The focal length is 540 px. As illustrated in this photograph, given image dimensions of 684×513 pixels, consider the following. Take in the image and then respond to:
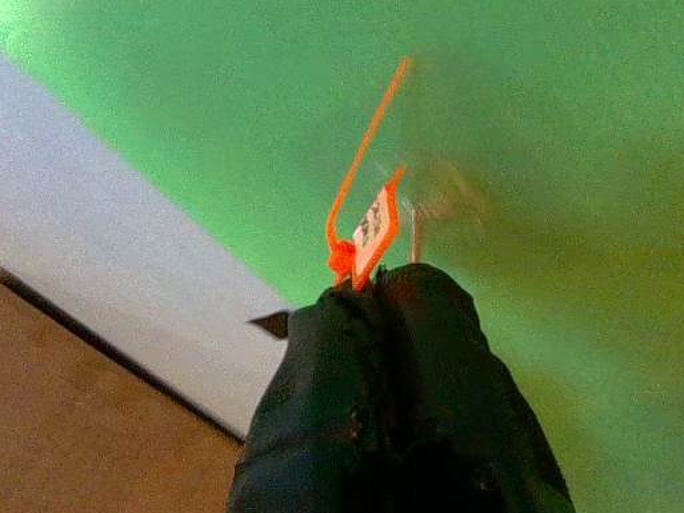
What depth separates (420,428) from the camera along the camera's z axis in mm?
64

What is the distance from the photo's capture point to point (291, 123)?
112 mm

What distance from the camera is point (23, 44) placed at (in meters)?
0.138

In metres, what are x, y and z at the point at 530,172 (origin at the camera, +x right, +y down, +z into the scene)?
(0.032, -0.014, 0.092)

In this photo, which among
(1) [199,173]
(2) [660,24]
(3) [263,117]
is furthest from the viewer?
(1) [199,173]

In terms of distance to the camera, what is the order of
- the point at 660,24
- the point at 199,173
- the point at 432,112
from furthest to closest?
the point at 199,173 > the point at 432,112 > the point at 660,24

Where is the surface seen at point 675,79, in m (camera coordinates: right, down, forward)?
(0.045, -0.024, 0.072)

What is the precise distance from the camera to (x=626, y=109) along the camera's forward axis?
78mm

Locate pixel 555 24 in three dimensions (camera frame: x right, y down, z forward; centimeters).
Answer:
(2.9, -3.2, 7.3)

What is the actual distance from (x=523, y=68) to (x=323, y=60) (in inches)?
1.38

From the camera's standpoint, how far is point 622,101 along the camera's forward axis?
77mm

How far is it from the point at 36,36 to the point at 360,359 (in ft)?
0.405

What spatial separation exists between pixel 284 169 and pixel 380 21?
49mm

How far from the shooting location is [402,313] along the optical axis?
0.079 m

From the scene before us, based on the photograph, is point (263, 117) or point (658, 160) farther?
point (263, 117)

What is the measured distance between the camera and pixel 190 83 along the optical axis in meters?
0.119

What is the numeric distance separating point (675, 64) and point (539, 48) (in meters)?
0.017

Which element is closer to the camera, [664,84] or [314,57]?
[664,84]

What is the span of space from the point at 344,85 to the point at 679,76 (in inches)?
2.05

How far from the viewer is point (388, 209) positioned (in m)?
0.093

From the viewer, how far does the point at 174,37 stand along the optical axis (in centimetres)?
11.0

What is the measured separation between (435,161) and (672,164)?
38 mm
